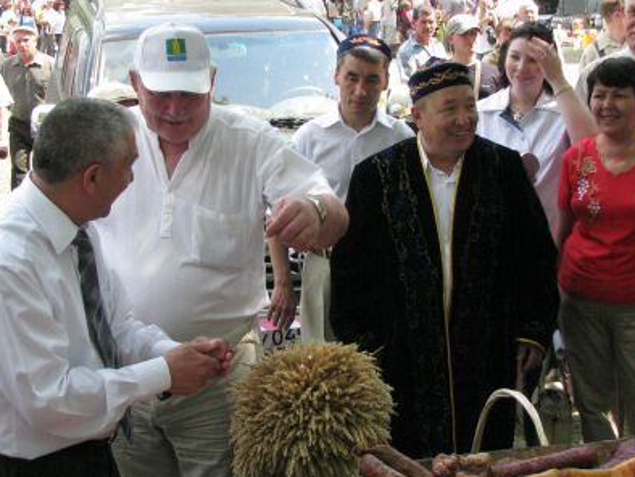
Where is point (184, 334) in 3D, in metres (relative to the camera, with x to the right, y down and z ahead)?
(-0.46, 0.33, 3.71)

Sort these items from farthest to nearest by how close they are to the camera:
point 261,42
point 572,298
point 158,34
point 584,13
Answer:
point 584,13 > point 261,42 > point 572,298 > point 158,34

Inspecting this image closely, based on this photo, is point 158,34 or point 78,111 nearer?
point 78,111

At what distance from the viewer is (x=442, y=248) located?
414 cm

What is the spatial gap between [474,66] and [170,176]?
222 inches

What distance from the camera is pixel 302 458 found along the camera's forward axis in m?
2.97

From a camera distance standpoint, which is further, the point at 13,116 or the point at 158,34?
the point at 13,116

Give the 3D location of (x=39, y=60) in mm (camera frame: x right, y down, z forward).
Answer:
(-2847, -1825, 10930)

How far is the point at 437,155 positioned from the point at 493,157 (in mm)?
234

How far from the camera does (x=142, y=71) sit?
363 cm

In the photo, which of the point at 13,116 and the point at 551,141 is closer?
the point at 551,141

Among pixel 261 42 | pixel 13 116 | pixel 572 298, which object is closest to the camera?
pixel 572 298

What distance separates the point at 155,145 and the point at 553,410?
198cm

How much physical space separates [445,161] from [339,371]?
4.57 ft

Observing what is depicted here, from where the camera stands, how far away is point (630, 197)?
4417 mm

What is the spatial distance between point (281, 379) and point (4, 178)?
38.8ft

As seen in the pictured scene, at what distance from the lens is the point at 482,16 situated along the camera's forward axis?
25669 mm

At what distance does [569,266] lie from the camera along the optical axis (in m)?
4.63

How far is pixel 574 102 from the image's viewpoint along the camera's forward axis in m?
4.90

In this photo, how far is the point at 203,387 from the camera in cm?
352

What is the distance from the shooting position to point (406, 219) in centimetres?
415

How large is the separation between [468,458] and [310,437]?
494 millimetres

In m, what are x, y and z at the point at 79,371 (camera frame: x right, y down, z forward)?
(-0.66, 0.37, 2.96)
